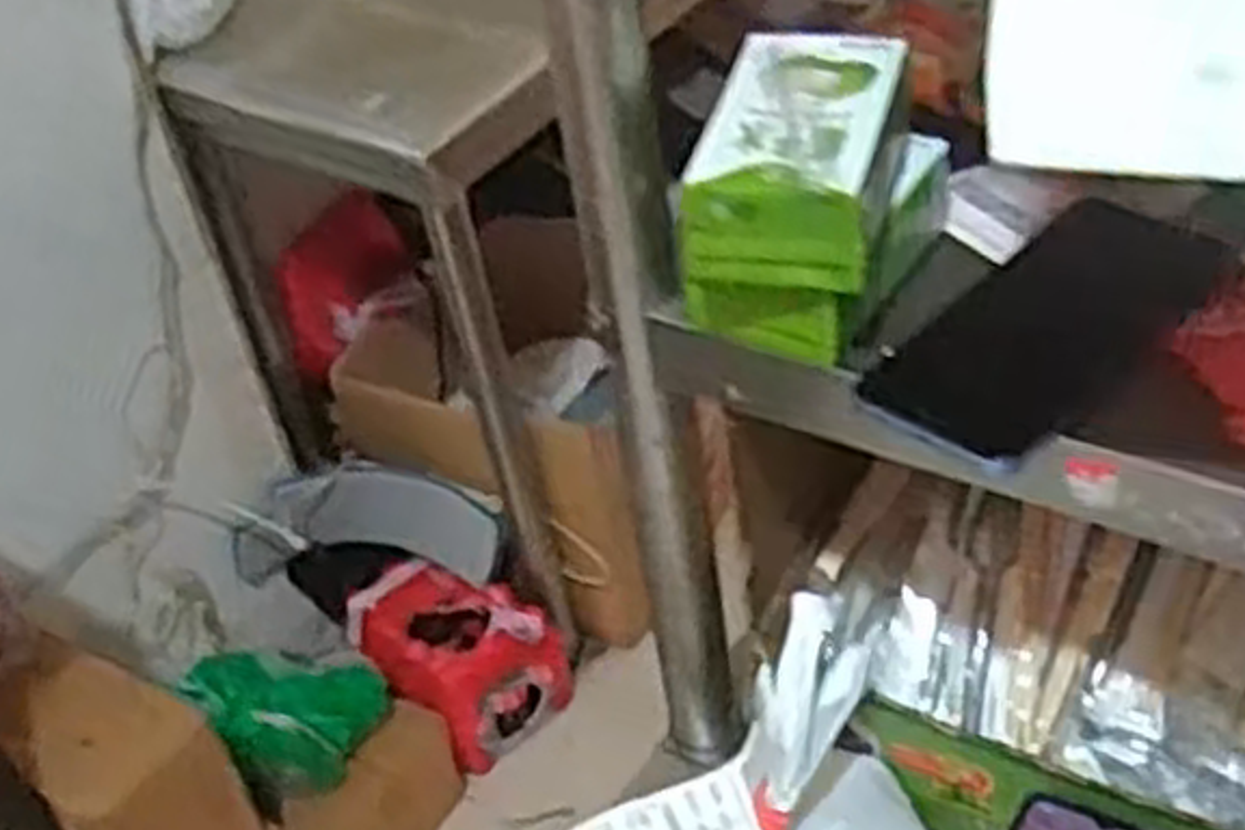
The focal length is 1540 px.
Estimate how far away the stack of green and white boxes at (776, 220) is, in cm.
60.1
